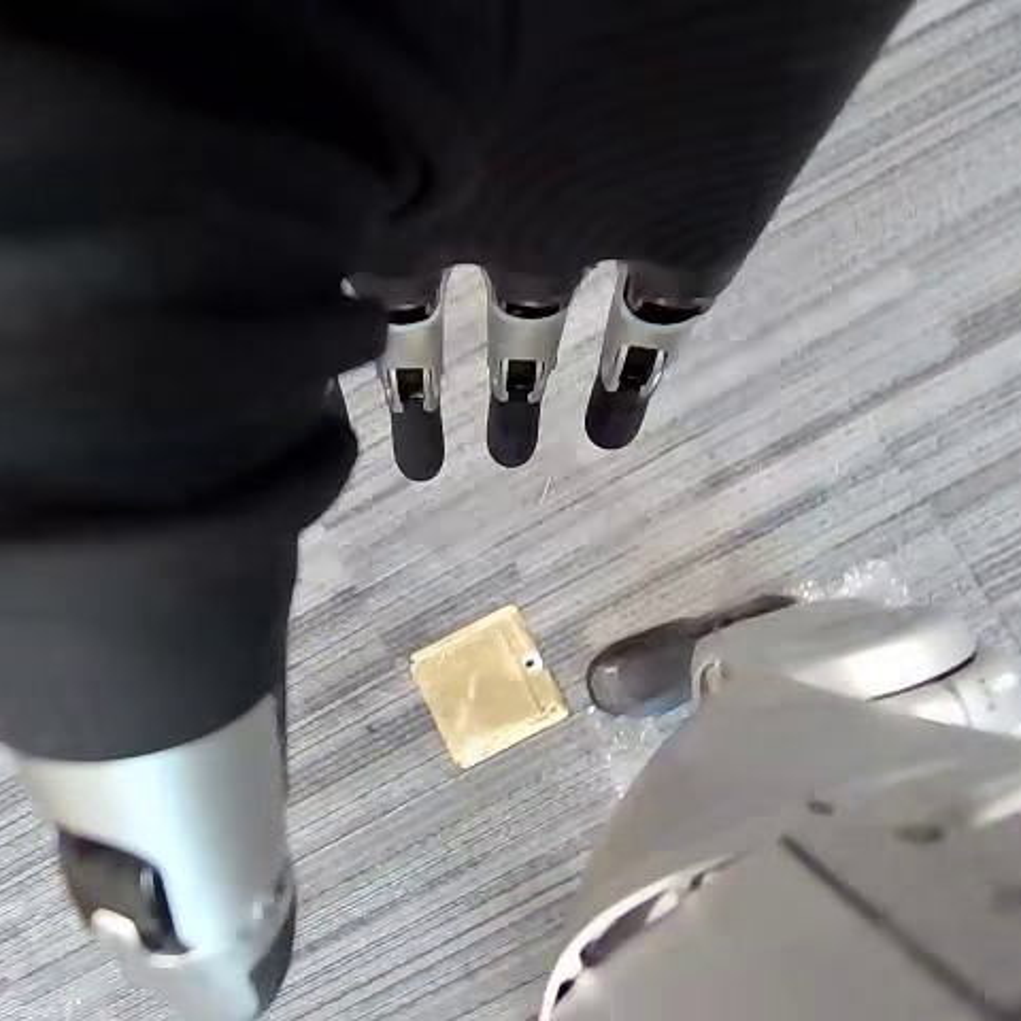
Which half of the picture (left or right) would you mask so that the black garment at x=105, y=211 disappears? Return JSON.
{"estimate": "left"}
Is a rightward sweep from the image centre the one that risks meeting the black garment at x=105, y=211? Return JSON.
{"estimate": "no"}
